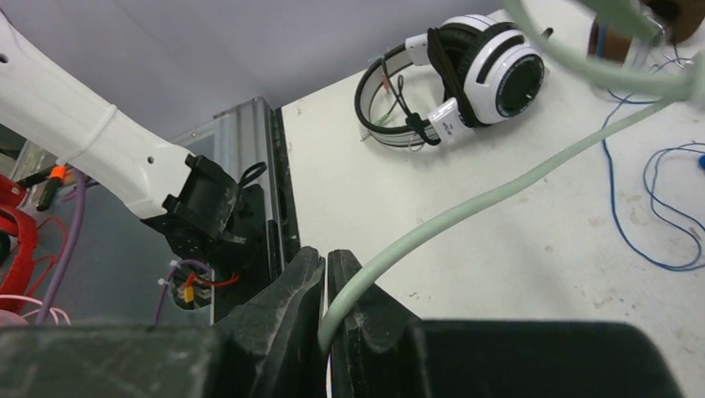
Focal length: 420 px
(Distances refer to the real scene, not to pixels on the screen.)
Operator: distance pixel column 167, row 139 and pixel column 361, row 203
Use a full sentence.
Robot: A straight line from pixel column 167, row 139 to pixel column 361, row 203 would be 41.1 cm long.
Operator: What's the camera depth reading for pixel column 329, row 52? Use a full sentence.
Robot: As far as I can tell, pixel column 329, row 52 is 64.0 cm from the camera.
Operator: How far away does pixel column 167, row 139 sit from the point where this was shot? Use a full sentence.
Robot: The z-distance from the camera to pixel column 167, row 139 is 70.7 cm.
